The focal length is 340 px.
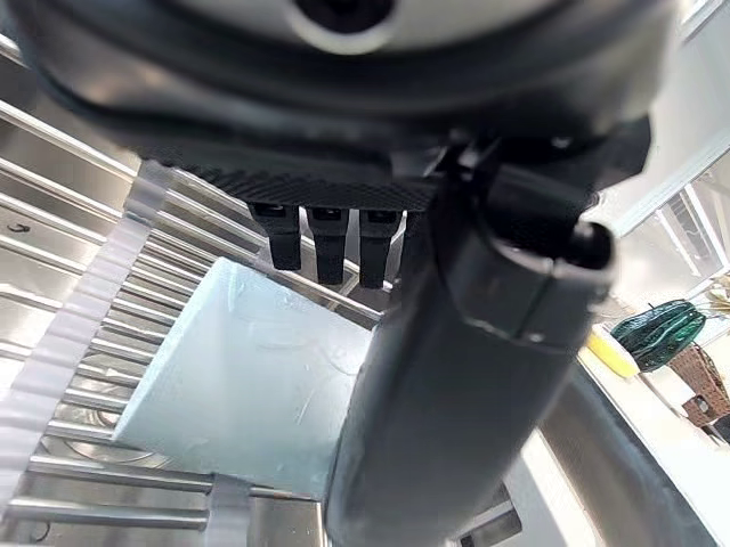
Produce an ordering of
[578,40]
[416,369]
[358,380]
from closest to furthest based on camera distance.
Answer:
[578,40], [416,369], [358,380]

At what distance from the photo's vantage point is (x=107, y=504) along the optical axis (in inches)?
5.18

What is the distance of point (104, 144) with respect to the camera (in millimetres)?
222

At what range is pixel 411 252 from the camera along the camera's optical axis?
69 millimetres

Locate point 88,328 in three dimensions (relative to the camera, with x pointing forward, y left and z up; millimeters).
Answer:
(171, 145, -21)

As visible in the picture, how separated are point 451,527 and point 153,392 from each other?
10.6cm

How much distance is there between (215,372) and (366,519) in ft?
0.258

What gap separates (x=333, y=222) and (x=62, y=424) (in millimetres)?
135

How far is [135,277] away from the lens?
0.206m

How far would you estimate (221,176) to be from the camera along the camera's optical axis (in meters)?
0.073

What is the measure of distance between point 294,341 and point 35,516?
0.345ft

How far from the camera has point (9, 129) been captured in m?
0.204

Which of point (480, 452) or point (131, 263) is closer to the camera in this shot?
point (480, 452)

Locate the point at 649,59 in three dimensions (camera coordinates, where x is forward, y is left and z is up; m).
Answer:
(0.044, -0.034, 0.029)

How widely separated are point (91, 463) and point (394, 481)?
0.419ft

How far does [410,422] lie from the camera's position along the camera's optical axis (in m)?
0.069

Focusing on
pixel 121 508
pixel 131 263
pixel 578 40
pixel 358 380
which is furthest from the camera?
pixel 131 263

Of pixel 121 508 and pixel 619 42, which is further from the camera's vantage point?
pixel 121 508

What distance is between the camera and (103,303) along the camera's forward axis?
184 millimetres

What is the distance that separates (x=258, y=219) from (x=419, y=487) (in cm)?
9.6

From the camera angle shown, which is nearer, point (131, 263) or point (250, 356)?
point (250, 356)

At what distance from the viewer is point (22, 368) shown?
143mm

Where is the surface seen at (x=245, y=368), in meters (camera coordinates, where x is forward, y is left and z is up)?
(0.136, 0.053, -0.032)
